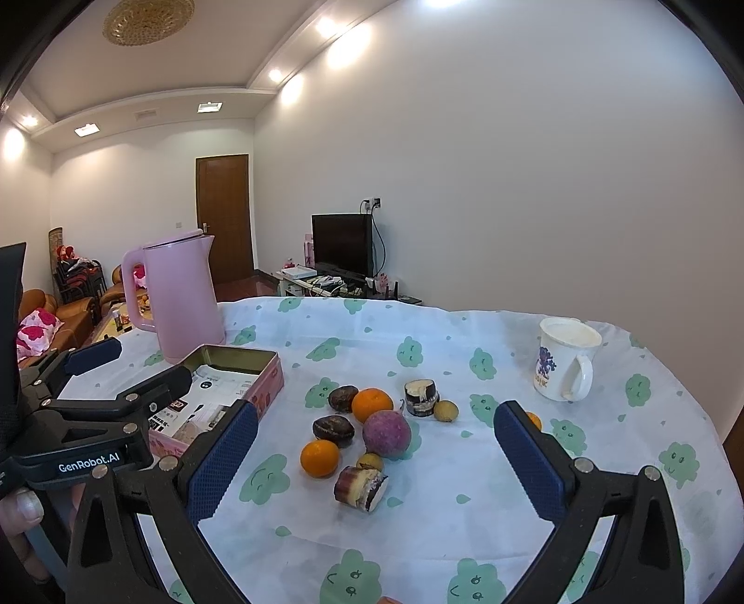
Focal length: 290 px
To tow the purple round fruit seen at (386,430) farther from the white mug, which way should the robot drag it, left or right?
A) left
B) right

A

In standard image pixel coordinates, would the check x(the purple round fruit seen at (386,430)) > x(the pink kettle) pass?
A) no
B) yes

B

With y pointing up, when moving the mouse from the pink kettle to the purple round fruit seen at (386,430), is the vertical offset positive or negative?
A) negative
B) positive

A

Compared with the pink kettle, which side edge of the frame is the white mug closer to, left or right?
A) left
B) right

B

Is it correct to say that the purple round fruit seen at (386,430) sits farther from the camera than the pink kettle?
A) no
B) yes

A

